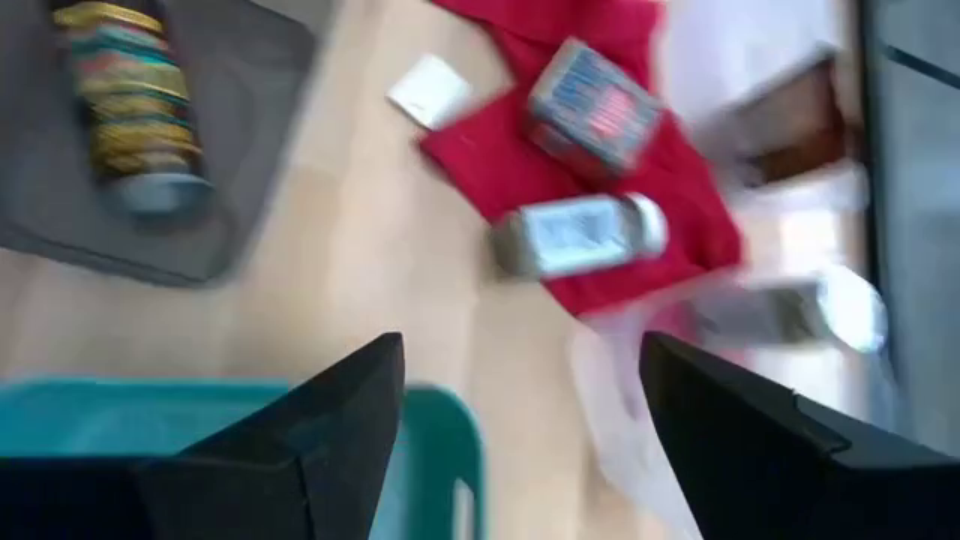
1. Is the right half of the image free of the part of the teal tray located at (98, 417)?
yes
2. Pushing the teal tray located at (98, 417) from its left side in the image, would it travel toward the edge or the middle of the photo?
the middle
